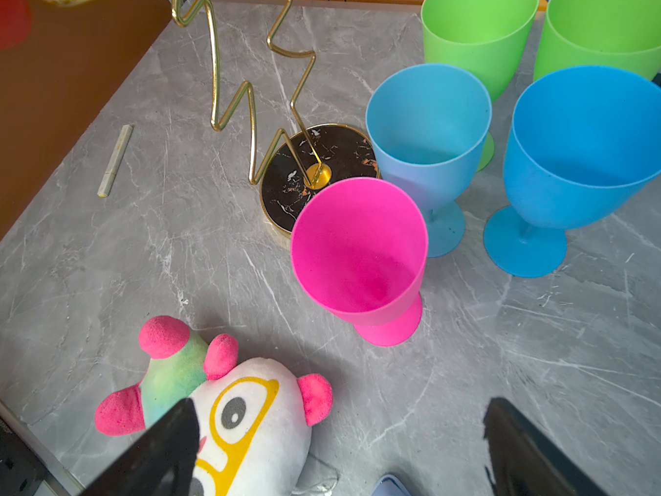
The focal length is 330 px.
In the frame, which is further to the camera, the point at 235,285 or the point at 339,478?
the point at 235,285

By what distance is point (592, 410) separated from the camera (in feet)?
0.881

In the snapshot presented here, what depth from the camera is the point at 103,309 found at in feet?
1.469

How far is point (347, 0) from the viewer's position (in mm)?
574

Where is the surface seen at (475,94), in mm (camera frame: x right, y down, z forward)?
(101, -100, 220)

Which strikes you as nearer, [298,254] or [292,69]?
[298,254]

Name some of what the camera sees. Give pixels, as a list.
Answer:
- pink plastic wine glass (360, 247)

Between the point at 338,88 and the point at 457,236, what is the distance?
0.906 feet

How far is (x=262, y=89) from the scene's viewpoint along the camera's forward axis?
1.707ft

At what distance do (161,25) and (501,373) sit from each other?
894mm

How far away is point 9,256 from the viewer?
54.0 centimetres

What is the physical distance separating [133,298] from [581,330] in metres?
0.500

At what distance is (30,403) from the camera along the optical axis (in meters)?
0.427

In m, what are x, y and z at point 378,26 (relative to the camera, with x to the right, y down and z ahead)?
(0.076, -0.330, 0.500)

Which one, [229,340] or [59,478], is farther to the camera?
[59,478]

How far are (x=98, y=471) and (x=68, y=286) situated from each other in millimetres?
237

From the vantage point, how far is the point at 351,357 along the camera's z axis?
0.337 m

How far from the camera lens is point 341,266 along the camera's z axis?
25.4 cm
